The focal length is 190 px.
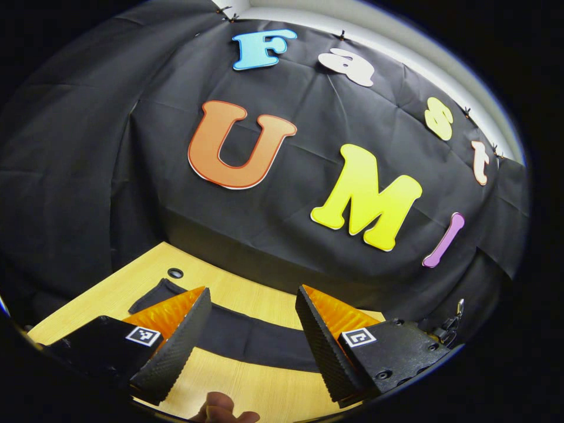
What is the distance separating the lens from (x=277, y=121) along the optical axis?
51.7 centimetres

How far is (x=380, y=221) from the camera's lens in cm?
57.1

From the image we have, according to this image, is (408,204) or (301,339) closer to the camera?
(301,339)

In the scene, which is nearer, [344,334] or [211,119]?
[344,334]

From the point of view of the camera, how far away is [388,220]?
0.569 m

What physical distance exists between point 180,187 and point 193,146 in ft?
0.518

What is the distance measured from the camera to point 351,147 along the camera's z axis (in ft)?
1.752

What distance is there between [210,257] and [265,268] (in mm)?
214

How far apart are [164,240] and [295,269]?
0.538 m

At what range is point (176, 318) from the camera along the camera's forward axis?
81 mm

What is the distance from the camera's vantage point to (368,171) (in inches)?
21.52

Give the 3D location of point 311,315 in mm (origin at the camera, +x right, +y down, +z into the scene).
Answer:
(21, 74, 101)

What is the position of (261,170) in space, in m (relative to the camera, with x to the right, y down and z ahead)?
(-0.058, -0.140, 0.543)

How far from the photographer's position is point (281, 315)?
55.3 cm

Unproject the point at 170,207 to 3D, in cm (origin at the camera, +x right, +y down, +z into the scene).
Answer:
(-37.7, -1.9, 55.6)

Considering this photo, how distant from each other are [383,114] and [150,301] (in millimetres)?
972

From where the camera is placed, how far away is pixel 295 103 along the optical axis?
50.7cm

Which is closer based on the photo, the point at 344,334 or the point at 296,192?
the point at 344,334

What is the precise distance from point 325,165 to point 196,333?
21.82 inches

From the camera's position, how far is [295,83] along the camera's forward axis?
490mm

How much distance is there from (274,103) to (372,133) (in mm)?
336
